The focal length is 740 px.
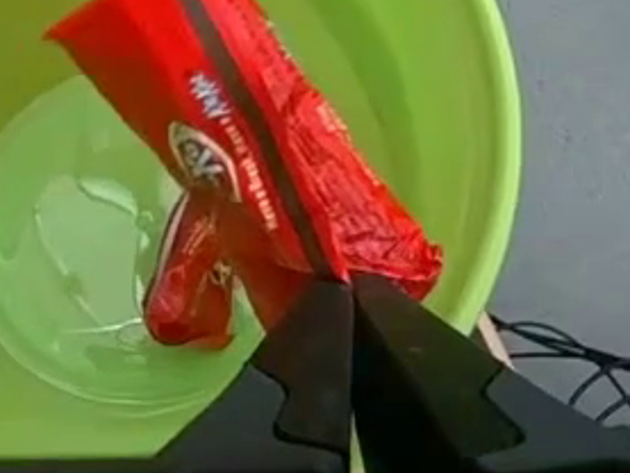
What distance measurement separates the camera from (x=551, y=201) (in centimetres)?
118.6

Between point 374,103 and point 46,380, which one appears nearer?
point 374,103

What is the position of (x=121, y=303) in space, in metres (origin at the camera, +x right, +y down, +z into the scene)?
(-0.059, 0.020, 0.222)

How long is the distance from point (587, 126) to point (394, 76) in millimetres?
1158

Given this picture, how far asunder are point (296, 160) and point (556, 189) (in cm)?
115.6

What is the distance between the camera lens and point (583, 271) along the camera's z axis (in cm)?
117.1

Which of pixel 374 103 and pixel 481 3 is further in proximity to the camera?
pixel 374 103

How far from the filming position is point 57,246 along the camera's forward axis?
0.222 m

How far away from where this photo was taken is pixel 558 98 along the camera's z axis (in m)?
1.231

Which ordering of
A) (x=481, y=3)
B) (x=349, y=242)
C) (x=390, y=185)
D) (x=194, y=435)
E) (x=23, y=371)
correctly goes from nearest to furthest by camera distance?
(x=194, y=435), (x=349, y=242), (x=481, y=3), (x=390, y=185), (x=23, y=371)

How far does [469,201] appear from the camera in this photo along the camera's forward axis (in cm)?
13.4

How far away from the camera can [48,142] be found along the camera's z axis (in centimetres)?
22.7

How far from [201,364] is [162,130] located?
121 mm

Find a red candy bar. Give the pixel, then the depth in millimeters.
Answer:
(242,128), 107 millimeters

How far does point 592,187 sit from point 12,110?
1.125m

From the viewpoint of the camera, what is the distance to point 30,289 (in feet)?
0.719

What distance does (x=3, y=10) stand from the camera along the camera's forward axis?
182 millimetres

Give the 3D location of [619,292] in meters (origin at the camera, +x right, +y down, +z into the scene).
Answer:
(0.474, 0.085, 1.176)
